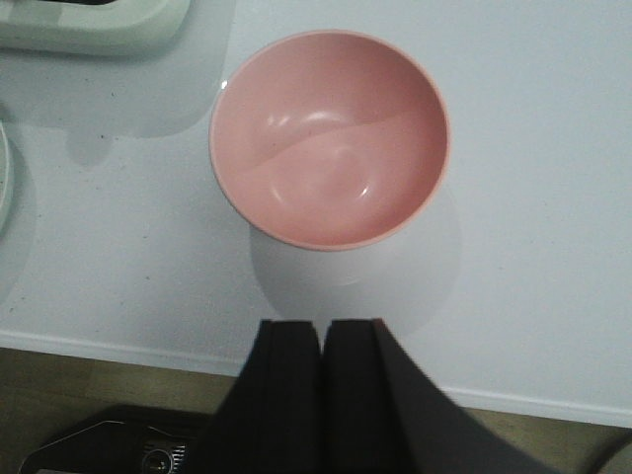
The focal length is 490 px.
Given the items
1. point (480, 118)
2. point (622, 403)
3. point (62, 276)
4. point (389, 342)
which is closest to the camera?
point (389, 342)

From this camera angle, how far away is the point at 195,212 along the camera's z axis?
1.062 feet

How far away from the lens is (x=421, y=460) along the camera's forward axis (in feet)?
0.218

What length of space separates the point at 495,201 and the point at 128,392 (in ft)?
3.288

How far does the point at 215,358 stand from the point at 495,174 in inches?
8.51

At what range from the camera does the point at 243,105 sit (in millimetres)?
292

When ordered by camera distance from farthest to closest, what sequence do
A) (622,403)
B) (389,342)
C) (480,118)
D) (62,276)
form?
(480,118) → (62,276) → (622,403) → (389,342)

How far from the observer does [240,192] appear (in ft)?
0.924

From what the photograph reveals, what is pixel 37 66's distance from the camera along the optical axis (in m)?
0.356

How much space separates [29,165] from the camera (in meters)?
0.334

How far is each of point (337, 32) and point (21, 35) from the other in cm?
19.6

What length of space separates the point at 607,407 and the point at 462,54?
246 millimetres

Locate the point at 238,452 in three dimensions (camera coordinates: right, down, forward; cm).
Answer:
(-1.1, 3.3, 7.1)

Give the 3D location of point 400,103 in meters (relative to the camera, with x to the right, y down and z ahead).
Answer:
(0.057, -0.080, 0.320)

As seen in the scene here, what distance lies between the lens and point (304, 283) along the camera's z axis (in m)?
0.309

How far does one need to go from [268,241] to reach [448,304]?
0.121m

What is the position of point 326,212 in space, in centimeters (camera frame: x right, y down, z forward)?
(0.9, -0.8, 31.4)

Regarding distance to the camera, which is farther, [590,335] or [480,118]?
[480,118]

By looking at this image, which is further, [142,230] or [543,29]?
[543,29]

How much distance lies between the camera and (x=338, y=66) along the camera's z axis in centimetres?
31.9

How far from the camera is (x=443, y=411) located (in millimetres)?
77

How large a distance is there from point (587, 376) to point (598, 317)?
3.7cm
